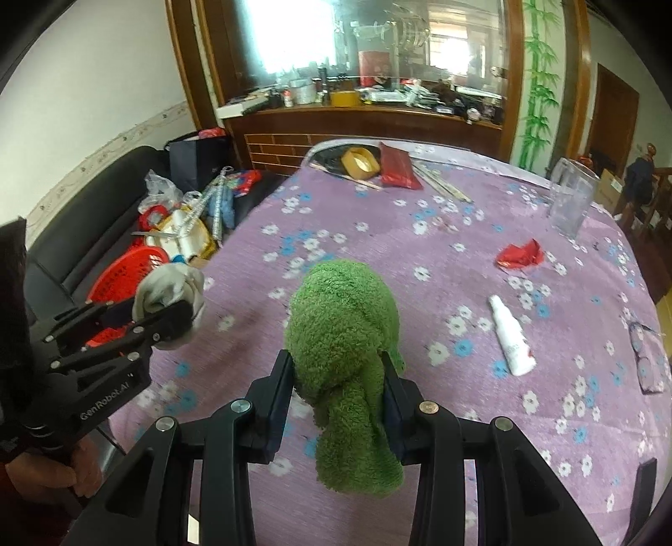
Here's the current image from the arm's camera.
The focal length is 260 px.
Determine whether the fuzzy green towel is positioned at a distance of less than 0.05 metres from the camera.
no
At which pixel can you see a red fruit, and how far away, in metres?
not found
